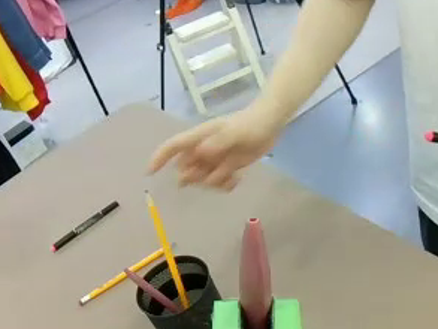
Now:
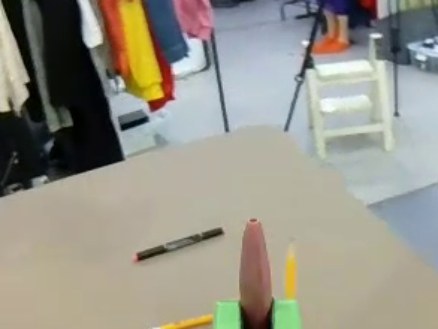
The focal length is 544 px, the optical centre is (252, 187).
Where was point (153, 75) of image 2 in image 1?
[24, 86]
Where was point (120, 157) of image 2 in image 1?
[16, 170]
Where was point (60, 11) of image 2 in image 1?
out of view
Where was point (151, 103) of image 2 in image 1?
[31, 112]
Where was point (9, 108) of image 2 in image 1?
out of view
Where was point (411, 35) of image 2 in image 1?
out of view
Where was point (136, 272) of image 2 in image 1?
[57, 261]
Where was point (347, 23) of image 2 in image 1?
out of view
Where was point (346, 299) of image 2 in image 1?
[228, 228]
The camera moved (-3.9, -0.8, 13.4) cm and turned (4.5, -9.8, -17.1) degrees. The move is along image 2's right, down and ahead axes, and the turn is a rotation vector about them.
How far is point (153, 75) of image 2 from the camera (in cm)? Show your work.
Match in image 1: (24, 86)
Lens distortion: too large to triangulate
Estimated depth ≈ 198.0 cm
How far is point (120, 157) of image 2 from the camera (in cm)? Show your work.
Match in image 1: (16, 170)
Lens distortion: too large to triangulate
Estimated depth ≈ 222.3 cm
